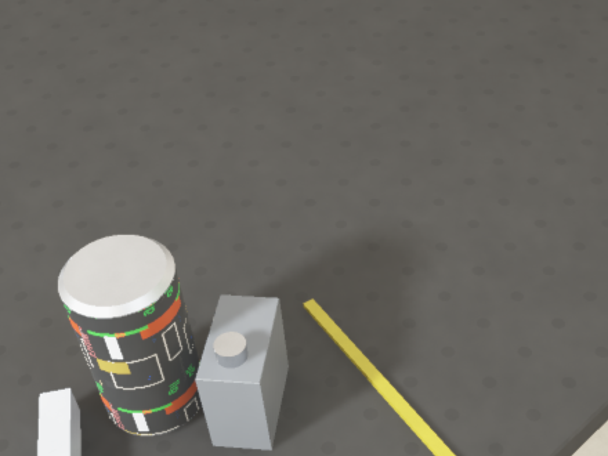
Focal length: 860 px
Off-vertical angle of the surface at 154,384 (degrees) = 0
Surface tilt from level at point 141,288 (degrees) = 2
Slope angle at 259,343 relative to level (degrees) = 0
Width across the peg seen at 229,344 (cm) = 1.9
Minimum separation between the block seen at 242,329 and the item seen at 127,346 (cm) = 1.3
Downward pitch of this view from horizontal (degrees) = 42
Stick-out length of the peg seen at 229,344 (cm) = 1.1
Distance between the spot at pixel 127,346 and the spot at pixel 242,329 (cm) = 7.1
